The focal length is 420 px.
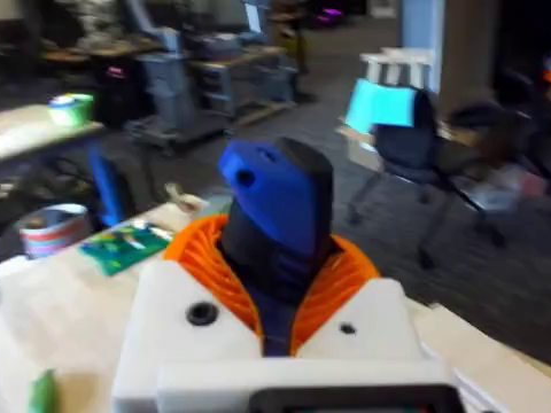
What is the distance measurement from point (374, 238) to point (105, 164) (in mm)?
1629

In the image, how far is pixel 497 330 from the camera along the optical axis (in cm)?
178.2

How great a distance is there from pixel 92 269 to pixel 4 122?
78.09 inches

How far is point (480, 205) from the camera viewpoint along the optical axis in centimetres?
258.9

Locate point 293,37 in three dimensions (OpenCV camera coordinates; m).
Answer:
(0.253, -2.430, 5.984)

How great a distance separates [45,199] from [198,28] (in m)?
2.614

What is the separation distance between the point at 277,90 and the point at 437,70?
235.3cm

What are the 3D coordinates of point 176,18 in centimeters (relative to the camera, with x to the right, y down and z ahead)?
(-101.0, -191.1, 423.2)

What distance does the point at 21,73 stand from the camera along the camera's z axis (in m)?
4.962

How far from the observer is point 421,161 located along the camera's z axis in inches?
82.46

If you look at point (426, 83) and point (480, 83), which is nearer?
point (426, 83)

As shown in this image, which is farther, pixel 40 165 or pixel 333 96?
pixel 333 96

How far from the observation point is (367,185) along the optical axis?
2.962 metres

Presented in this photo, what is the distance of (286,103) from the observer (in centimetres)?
517.8

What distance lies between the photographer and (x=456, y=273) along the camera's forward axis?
212.7 cm

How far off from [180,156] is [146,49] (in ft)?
4.066

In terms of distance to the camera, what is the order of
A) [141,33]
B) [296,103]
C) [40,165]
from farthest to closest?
[296,103] → [141,33] → [40,165]

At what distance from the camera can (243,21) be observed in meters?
4.772

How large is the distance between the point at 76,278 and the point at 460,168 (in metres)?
1.916

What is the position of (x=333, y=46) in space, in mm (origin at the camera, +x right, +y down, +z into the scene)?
(970, -2691, 7014)

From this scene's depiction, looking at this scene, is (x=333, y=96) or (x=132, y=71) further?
(x=333, y=96)

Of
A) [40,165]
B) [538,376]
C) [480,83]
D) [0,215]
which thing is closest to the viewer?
[538,376]

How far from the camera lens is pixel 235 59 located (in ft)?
14.908
